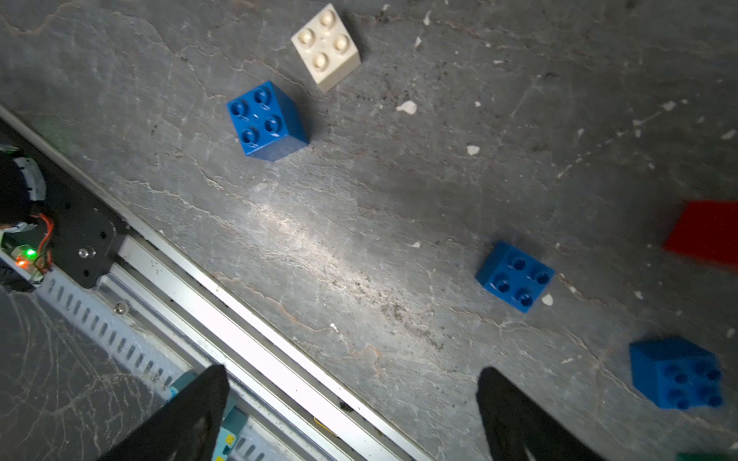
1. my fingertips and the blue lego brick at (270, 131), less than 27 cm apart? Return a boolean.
True
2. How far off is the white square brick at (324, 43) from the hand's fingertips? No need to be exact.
Approx. 7 in.
